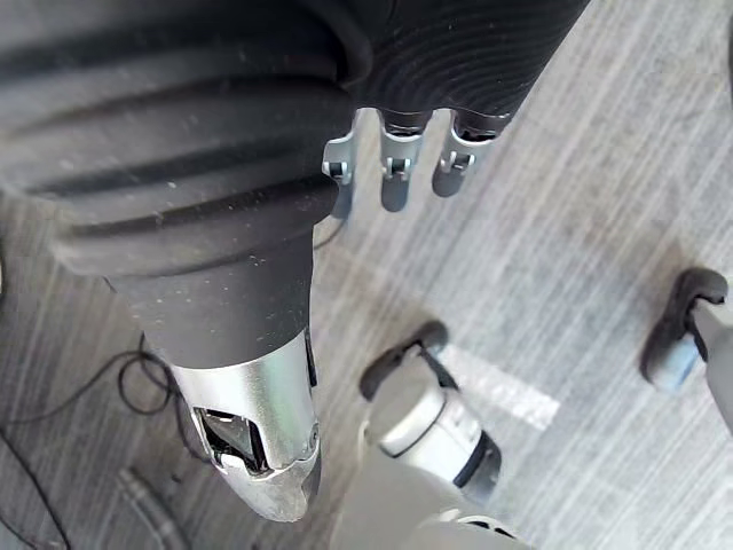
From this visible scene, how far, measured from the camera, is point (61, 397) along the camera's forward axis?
0.76m

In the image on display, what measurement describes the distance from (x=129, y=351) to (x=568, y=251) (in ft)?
2.79

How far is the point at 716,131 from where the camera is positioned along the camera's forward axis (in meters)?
0.53

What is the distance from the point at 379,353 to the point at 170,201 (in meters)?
0.62

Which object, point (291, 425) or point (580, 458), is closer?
point (291, 425)

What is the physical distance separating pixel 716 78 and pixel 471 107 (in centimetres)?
73.5

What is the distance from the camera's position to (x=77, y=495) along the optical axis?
0.79m

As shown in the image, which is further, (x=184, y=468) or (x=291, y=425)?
(x=184, y=468)

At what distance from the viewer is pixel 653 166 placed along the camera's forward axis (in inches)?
21.49

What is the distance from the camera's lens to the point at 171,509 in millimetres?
756

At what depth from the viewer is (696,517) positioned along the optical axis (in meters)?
0.60

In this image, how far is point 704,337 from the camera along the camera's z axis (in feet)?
1.58

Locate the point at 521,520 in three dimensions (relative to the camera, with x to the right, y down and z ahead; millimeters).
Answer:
(302, 428, 646)

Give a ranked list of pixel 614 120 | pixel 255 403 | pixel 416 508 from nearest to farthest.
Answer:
pixel 255 403 < pixel 416 508 < pixel 614 120

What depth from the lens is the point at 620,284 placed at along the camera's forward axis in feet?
1.88

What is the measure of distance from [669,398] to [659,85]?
50.5 centimetres

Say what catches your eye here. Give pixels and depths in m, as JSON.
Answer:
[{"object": "floor", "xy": [594, 172], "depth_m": 0.558}]

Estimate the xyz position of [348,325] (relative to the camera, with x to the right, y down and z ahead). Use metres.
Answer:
(-0.017, 0.068, 0.643)
